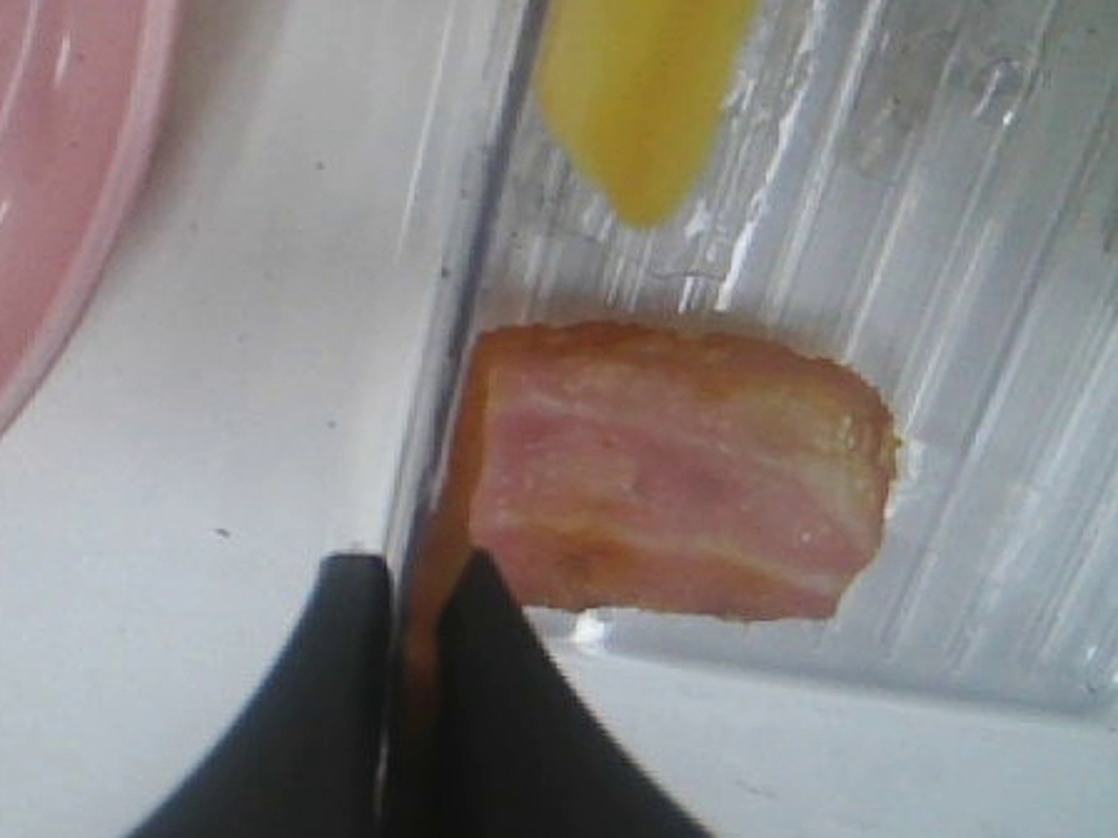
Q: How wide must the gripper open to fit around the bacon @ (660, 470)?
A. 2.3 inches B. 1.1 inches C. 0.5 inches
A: A. 2.3 inches
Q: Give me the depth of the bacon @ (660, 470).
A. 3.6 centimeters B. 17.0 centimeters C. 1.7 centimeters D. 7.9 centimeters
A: B. 17.0 centimeters
